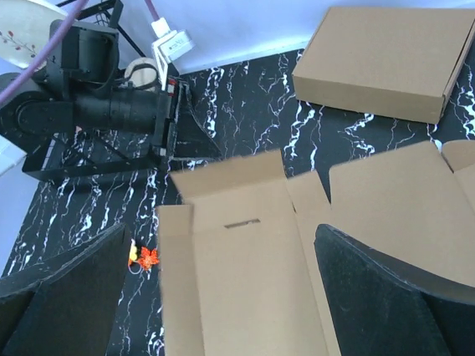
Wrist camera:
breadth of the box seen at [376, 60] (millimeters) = 257
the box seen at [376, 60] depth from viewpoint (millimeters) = 557
